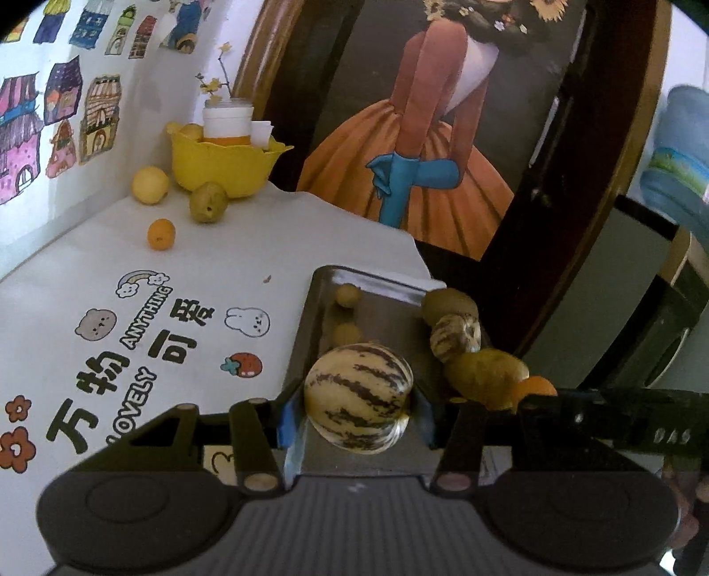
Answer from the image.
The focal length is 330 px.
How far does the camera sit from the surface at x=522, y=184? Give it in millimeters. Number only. 846
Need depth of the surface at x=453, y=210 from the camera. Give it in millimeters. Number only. 889
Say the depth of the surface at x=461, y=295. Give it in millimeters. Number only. 341
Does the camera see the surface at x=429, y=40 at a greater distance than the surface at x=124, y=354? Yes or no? Yes.
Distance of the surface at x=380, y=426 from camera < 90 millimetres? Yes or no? No.
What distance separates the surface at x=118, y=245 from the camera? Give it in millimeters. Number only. 287
